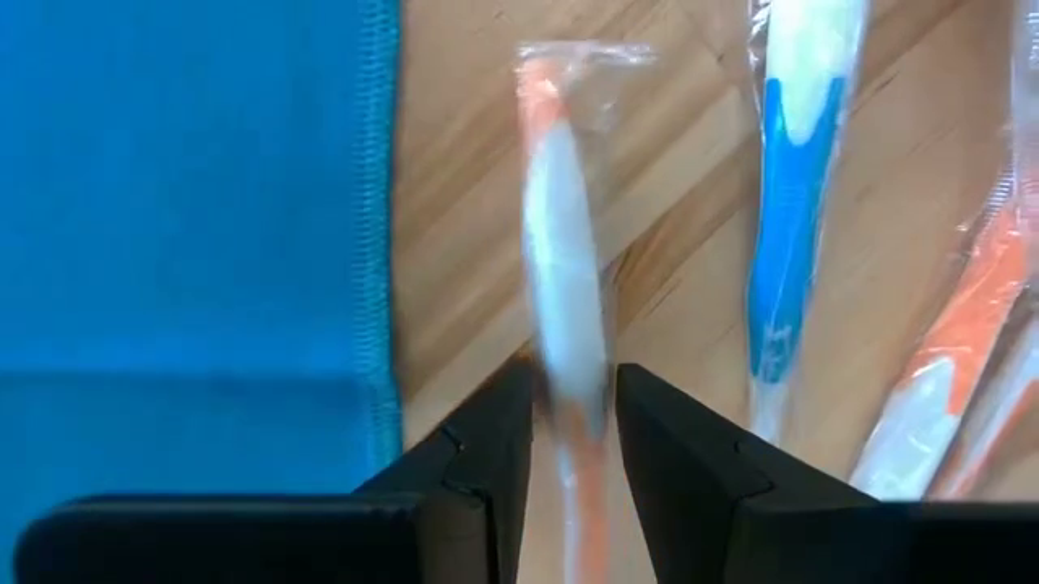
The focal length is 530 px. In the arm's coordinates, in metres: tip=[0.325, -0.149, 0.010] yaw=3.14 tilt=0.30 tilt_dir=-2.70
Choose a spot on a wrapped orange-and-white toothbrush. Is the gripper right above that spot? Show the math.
Wrapped orange-and-white toothbrush: at (559, 278)
Spot straight below the gripper: (571, 387)
Gap right in the image ≈ -0.005 m
Gap up in the image ≈ 0.025 m
Image right, in the arm's axes = (cos(yaw), sin(yaw)) = (cos(3.14), sin(3.14)) = (-1.000, 0.002)
Image up, in the arm's axes = (-sin(yaw), cos(yaw)) = (-0.002, -1.000)
Move = gap right × image right + gap up × image up = -0.005 × (-1.000, 0.002) + 0.025 × (-0.002, -1.000) = (0.005, -0.025) m
New position = tip + move = (0.325, -0.149) + (0.005, -0.025) = (0.330, -0.174) m
Distance to move = √(0.005² + (-0.025)²) = 0.025 m
Lined up (within 0.02 m)? 0.025 ≥ 0.02, so no
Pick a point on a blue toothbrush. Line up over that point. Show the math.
Blue toothbrush: at (794, 211)
Spot straight below the gripper: (571, 387)
Gap right in the image ≈ 0.039 m
Gap up in the image ≈ 0.036 m
Image right, in the arm's axes = (cos(yaw), sin(yaw)) = (cos(3.14), sin(3.14)) = (-1.000, 0.002)
Image up, in the arm's axes = (-sin(yaw), cos(yaw)) = (-0.002, -1.000)
Move = gap right × image right + gap up × image up = 0.039 × (-1.000, 0.002) + 0.036 × (-0.002, -1.000) = (-0.039, -0.036) m
New position = tip + move = (0.325, -0.149) + (-0.039, -0.036) = (0.286, -0.185) m
Distance to move = √((-0.039)² + (-0.036)²) = 0.053 m
Lined up already (within 0.02 m)? 0.053 ≥ 0.02, so no
